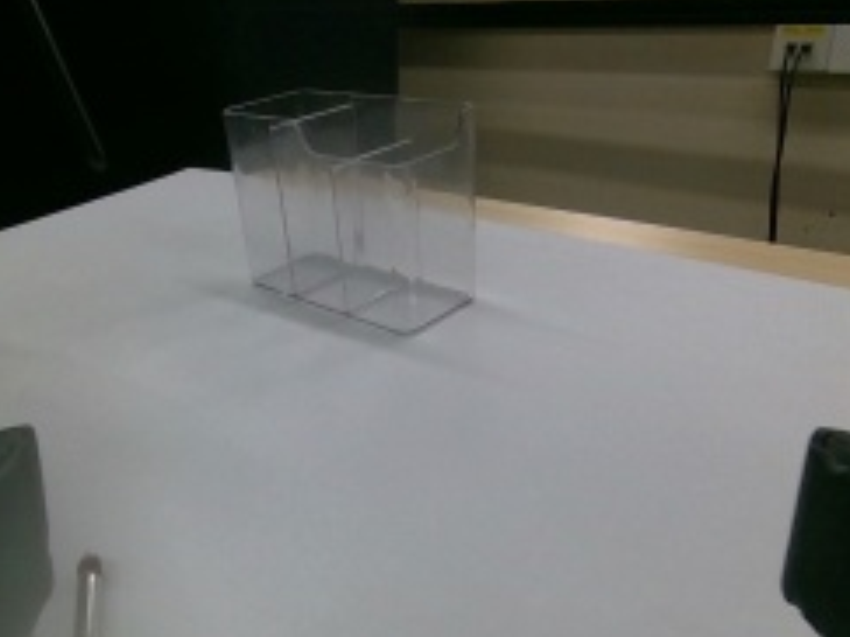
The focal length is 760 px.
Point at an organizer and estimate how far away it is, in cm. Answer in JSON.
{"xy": [358, 211], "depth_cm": 36.0}
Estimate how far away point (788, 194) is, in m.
1.313
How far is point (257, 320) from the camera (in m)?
0.411
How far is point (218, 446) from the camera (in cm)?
31.0
